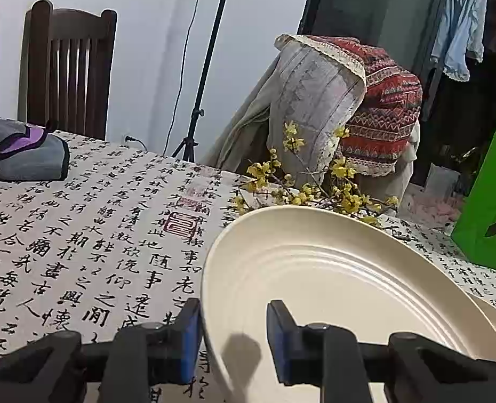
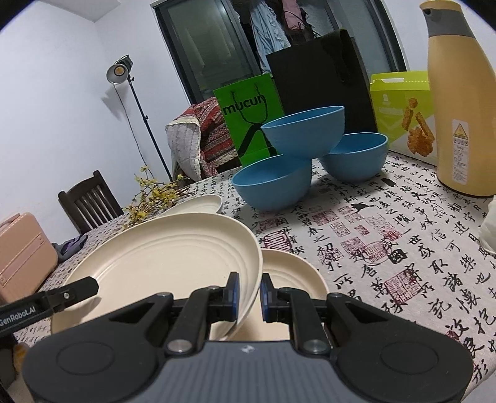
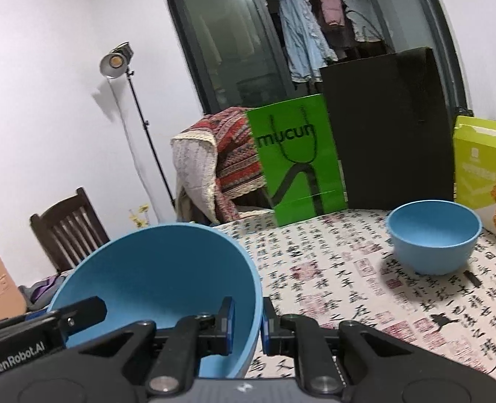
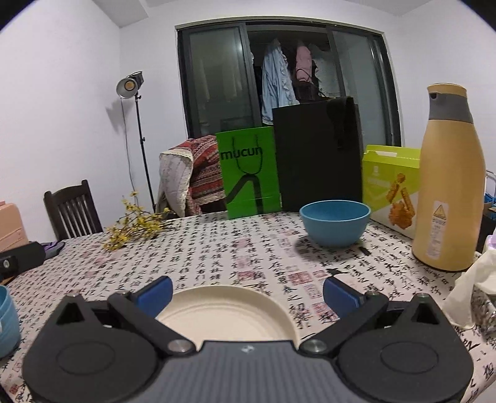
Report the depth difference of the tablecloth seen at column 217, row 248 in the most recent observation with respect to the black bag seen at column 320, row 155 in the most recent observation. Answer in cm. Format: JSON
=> {"value_cm": -8.4}
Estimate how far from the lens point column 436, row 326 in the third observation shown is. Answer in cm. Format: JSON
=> {"value_cm": 24.5}
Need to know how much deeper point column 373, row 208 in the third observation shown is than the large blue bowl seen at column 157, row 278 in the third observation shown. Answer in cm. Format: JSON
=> {"value_cm": 39.0}
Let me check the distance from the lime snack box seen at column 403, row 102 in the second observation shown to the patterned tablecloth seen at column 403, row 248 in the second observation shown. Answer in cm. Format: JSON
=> {"value_cm": 35.5}
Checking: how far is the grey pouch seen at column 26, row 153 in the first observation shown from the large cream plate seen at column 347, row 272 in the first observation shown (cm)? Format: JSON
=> {"value_cm": 46.6}
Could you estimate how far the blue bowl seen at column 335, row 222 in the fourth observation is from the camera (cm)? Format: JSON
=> {"value_cm": 39.5}
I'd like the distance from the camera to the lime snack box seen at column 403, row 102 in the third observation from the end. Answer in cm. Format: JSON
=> {"value_cm": 36.4}
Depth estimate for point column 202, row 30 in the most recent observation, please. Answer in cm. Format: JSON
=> {"value_cm": 170.6}
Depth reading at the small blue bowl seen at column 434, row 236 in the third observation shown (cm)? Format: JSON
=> {"value_cm": 38.2}
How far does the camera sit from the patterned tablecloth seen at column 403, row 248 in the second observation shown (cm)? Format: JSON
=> {"value_cm": 22.9}
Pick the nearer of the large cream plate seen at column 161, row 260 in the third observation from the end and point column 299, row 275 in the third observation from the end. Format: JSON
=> {"value": "large cream plate seen at column 161, row 260 in the third observation from the end"}
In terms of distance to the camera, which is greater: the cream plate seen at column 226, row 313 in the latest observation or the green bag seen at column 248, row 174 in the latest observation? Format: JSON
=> {"value": "green bag"}
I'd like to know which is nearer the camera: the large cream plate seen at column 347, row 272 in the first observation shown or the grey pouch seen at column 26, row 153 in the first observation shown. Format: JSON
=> {"value": "large cream plate"}
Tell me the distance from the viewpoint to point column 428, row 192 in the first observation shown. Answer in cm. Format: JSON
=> {"value_cm": 363.3}
